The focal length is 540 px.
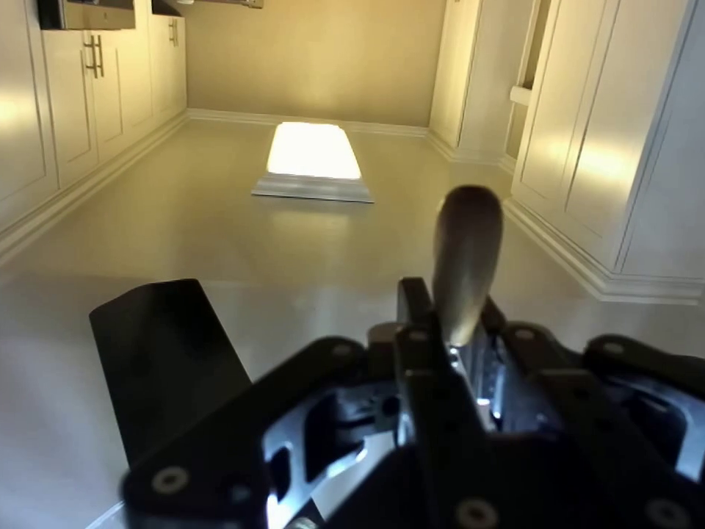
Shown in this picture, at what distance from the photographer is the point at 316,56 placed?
13.000 ft

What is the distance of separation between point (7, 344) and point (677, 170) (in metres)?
1.751

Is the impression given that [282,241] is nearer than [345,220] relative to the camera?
Yes

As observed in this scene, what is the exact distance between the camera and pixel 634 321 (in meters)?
1.543

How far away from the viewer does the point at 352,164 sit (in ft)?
8.975

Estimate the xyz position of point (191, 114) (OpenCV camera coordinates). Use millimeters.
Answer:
(-1205, -1117, 4017)

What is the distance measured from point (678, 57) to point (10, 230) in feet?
6.280

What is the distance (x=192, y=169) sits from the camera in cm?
267.8

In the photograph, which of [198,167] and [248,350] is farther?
[198,167]

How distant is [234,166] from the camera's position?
9.262ft

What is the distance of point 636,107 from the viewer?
1.568m

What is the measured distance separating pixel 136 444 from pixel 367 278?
3.668 ft

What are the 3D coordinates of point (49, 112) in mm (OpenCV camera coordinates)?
(-1011, -506, 1790)

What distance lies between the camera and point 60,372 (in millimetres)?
1052

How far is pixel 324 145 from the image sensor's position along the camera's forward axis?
10.203 feet

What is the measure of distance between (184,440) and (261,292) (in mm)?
1418

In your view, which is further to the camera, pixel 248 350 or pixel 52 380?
pixel 248 350

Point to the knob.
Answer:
(467,250)
